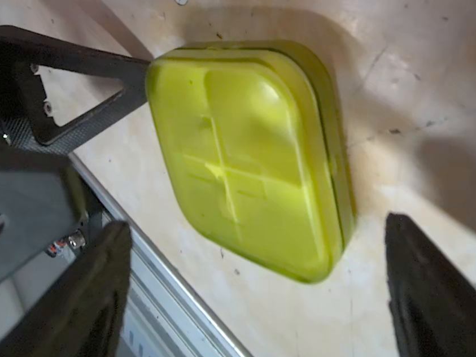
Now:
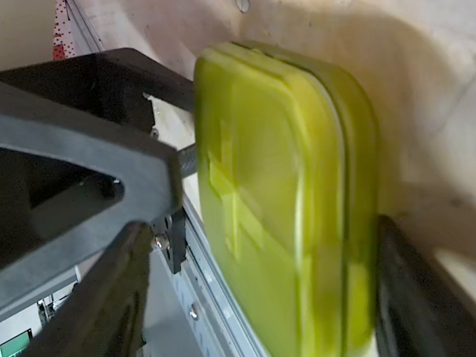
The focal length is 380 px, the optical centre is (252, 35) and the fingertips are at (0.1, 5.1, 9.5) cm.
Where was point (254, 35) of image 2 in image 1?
[193, 25]
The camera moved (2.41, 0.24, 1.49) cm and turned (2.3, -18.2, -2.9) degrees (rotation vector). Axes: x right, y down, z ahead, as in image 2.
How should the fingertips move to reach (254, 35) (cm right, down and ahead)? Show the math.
Same point in image 1: (193, 25)
Lens distortion: small
With the camera's turn undone = (193, 25) rotated by (-2.3, 18.2, 2.9) degrees = (315, 40)
Disparity in x = 315 - 254 = 61 px
Pixels from centre = 315 - 252 = 63 px
Depth = (focal length * move right - pixels from centre * move ahead) / disparity = (380 * 2.41 - 63 * 1.49) / 61 = (915.8 - 93.87) / 61 = 821.93 / 61 = 13.5 cm
Right of the camera = (x - centre x) * depth / focal length = (254 - 252) * 13.5 / 380 = 0.1 cm
Down from the camera = (y - centre y) * depth / focal length = (35 - 35) * 13.5 / 380 = 0.0 cm
Offset = (right, down, depth) - fingertips = (0.1, 0.0, 13.5) - (0.1, 5.1, 9.5) = (0.0, -5.1, 4.0) cm
If I closed now, would that point be between the fingertips? no
